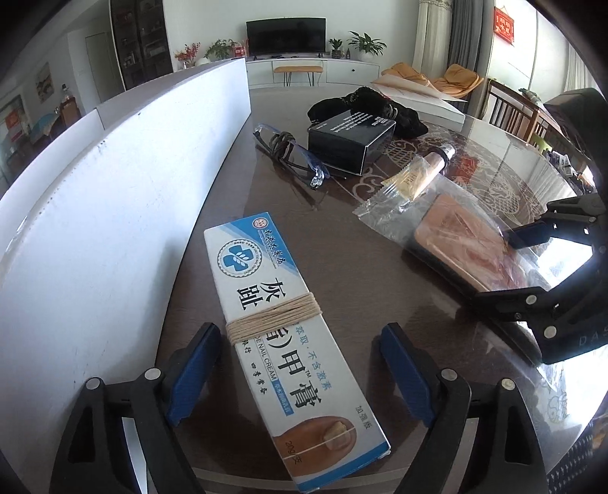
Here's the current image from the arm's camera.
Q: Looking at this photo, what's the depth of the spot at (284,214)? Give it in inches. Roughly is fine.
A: approximately 7 inches
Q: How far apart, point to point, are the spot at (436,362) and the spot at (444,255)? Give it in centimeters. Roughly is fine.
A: approximately 7 centimeters
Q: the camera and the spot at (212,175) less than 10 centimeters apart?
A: nope
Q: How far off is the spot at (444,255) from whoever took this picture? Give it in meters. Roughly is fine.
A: approximately 0.14 meters
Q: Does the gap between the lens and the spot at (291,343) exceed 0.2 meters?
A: nope
